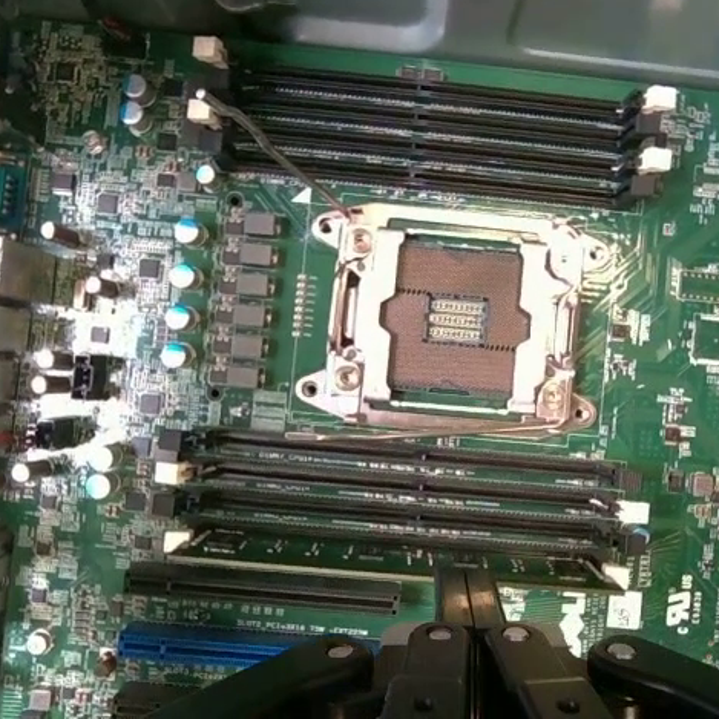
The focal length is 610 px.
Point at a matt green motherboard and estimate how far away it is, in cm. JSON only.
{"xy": [534, 339], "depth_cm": 20.6}
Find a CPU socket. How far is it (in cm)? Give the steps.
Position in the image: (456, 319)
Edges: (332, 311), (576, 333)
Size in the image = √((576 - 332)² + (333 - 311)²) = 245 px
Physical size ≈ 8.4 cm
Distance = focal length × physical size / size in the image = 610 × 8.4 / 245 = 20.9 cm
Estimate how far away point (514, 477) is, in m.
0.207
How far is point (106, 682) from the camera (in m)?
0.204
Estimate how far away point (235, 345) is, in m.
0.202
